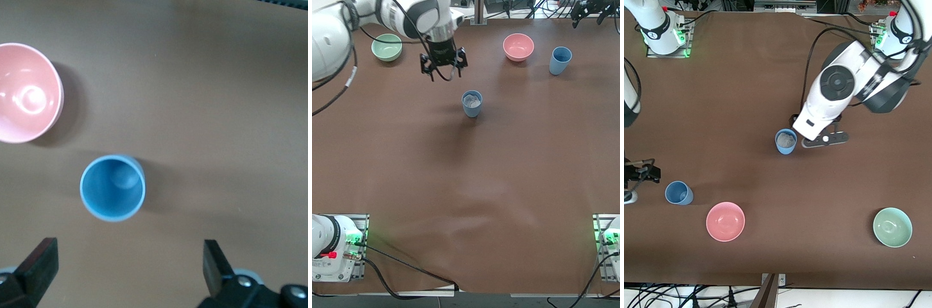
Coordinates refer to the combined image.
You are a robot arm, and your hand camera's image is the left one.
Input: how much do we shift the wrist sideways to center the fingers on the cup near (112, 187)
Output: 4.5 centimeters left
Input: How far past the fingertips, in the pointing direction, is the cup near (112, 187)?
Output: 22.9 centimeters
